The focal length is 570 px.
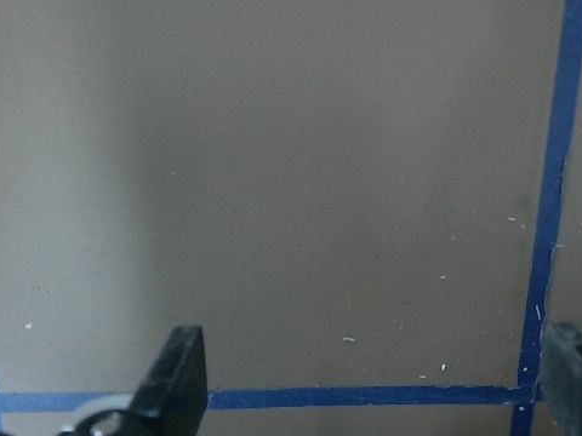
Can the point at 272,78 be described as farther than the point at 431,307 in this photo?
No

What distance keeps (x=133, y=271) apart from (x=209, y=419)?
0.252 feet

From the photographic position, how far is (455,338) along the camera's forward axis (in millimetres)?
244

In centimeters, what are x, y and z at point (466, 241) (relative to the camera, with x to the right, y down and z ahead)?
(7.2, 1.0, 23.0)

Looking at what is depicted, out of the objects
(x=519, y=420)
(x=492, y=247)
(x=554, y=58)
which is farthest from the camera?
(x=519, y=420)

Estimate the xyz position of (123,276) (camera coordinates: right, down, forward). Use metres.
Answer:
(-0.069, 0.024, 0.240)

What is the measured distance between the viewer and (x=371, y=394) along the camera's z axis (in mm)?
254

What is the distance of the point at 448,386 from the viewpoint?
25.2cm

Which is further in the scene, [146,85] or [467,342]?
[467,342]

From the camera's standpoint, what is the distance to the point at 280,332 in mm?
246

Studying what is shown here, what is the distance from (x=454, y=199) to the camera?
224 millimetres

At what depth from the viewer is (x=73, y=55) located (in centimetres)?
21.3

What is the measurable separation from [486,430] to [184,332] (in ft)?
0.585

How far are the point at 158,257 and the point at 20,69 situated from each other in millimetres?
88

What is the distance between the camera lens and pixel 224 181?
225mm

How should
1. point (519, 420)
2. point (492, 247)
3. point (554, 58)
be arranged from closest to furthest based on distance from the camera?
point (554, 58), point (492, 247), point (519, 420)

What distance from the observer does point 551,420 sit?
10.08 inches

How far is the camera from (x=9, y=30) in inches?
8.29

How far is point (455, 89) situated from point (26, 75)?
161 millimetres

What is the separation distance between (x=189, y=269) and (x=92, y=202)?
0.152ft

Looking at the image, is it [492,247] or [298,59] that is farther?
[492,247]

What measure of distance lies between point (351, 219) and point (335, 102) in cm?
4.8

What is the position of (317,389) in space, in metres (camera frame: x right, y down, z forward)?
(0.012, 0.076, 0.254)
